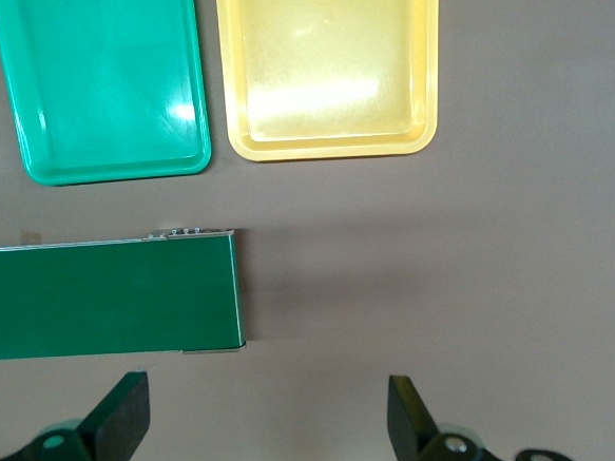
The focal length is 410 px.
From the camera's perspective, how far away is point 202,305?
520 millimetres

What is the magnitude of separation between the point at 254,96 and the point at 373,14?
182mm

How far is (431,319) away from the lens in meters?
0.59

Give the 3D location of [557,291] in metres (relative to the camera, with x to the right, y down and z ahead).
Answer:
(0.358, 0.088, 0.586)

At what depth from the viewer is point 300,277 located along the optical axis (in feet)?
1.91

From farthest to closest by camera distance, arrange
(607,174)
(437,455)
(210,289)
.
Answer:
(607,174) → (210,289) → (437,455)

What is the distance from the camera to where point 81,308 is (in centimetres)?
51.9

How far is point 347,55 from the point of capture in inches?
20.82

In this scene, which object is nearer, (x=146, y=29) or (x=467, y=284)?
(x=146, y=29)

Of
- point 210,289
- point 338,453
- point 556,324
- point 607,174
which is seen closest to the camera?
point 210,289

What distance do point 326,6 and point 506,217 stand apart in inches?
14.51

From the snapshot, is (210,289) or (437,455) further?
(210,289)

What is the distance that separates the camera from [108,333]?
52.5 cm

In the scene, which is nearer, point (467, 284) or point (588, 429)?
point (467, 284)

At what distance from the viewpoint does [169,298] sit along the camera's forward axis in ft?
1.70

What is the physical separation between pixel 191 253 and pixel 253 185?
5.00 inches

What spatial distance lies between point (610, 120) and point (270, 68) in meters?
0.45

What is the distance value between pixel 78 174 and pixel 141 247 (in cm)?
14.3

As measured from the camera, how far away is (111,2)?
0.52m

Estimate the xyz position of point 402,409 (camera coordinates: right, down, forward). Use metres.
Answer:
(0.029, 0.056, 0.126)

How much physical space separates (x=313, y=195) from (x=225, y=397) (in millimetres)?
337

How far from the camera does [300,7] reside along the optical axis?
0.52 meters

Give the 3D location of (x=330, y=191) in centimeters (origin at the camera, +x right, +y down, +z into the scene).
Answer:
(3.1, -5.3, 56.1)
